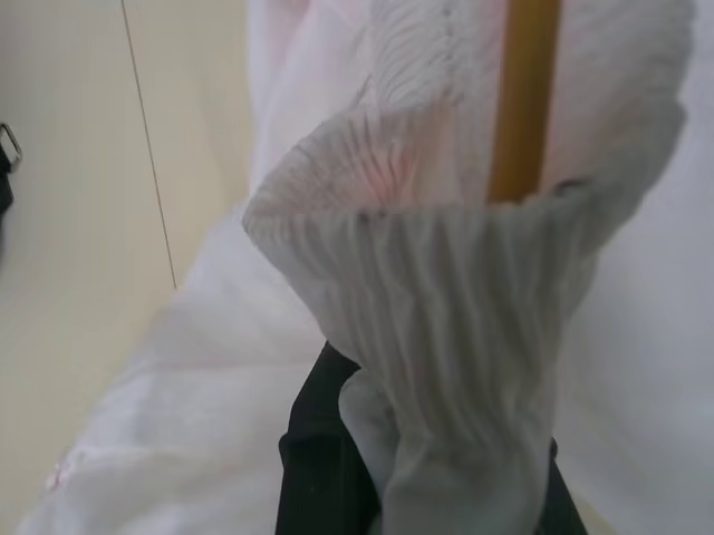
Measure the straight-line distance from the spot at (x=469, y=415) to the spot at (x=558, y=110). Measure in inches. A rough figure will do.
Approx. 3 inches.
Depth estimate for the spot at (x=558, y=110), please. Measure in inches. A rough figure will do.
Approx. 4 inches.
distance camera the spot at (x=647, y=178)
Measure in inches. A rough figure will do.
Approx. 3 inches.
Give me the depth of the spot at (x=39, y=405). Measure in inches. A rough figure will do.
Approx. 12 inches.
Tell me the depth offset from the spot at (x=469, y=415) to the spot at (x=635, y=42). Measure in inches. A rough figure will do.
Approx. 1 inch.
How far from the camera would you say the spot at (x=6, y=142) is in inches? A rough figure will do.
Approx. 12 inches.
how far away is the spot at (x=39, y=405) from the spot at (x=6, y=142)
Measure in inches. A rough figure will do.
Approx. 8 inches.
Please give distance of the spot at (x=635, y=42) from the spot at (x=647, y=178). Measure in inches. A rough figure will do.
Approx. 1 inch.
